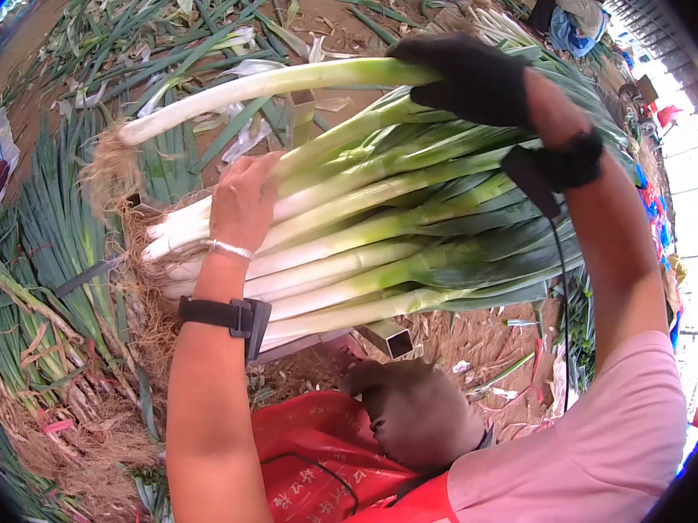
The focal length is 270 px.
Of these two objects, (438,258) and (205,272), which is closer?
(205,272)

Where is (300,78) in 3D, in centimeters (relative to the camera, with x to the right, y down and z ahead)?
(-3.9, -15.7, 18.9)

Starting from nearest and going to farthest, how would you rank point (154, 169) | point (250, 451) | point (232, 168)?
point (250, 451) → point (232, 168) → point (154, 169)

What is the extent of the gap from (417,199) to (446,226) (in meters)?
0.05

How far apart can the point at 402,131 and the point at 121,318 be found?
28.22 inches

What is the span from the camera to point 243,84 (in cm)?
18.6

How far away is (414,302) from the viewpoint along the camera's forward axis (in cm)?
30.3

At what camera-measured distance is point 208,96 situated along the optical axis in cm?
18.9

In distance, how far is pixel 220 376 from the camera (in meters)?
0.19

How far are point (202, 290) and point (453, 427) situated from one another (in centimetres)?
32.0

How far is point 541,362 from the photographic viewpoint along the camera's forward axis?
876mm

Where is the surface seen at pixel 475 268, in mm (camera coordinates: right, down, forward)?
(146, 9, 285)

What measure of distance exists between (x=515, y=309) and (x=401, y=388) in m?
0.78

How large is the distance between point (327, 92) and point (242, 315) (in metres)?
0.73

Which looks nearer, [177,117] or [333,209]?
[177,117]

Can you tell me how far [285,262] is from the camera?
0.31 metres

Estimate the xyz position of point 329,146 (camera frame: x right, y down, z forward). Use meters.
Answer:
(-0.022, -0.137, 0.298)

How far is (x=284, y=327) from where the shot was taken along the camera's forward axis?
33.1cm

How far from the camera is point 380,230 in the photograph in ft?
0.99

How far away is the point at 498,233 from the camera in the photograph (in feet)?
0.94

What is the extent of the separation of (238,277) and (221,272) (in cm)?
2.1

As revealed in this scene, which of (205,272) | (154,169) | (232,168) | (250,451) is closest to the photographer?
(250,451)
